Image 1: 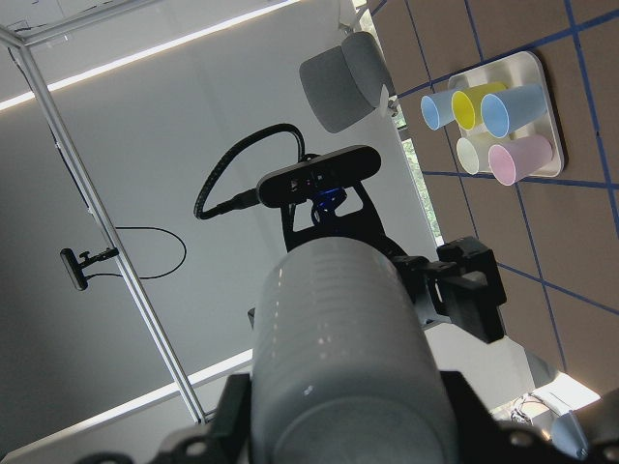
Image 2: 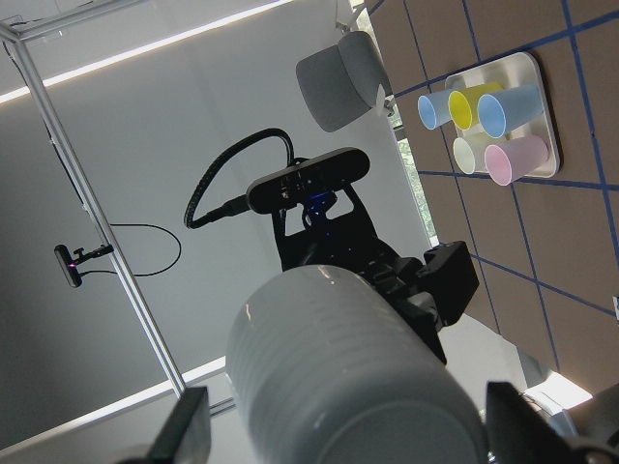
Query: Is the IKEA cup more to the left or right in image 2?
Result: right
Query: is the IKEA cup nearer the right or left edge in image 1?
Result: right
